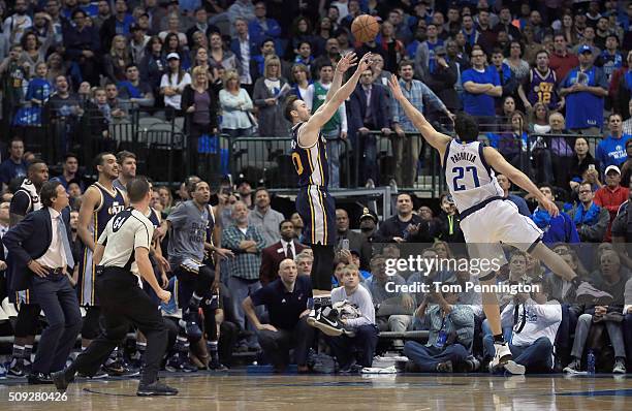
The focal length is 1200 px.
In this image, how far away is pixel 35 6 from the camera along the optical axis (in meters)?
23.6

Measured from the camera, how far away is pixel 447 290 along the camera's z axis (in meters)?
15.7

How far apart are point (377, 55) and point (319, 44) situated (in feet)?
10.1

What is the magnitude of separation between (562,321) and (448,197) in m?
3.23

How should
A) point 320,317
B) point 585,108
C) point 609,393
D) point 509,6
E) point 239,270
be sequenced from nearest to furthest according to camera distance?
point 609,393
point 320,317
point 239,270
point 585,108
point 509,6

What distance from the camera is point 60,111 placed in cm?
2011

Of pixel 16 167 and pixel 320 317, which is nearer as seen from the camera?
pixel 320 317

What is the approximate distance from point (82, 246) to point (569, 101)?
9729 millimetres

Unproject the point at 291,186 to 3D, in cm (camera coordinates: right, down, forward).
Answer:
(-39, -31, 1952)

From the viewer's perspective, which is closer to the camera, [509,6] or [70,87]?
[70,87]

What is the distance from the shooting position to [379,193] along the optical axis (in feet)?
62.8

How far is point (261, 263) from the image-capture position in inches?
665

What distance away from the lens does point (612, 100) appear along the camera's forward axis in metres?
20.9

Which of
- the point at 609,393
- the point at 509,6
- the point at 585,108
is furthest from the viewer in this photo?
the point at 509,6

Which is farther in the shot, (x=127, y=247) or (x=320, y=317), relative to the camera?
(x=320, y=317)

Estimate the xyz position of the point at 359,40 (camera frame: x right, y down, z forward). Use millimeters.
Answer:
(572, -2148, 15641)

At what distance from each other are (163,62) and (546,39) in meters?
7.66

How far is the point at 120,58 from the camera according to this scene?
867 inches

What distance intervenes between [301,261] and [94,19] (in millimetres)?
9608

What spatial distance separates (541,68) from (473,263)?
8179 mm

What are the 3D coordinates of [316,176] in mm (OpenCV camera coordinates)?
(6, -334, 13617)

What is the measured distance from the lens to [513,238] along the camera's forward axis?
12828 millimetres

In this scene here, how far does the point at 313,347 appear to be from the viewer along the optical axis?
1568 centimetres
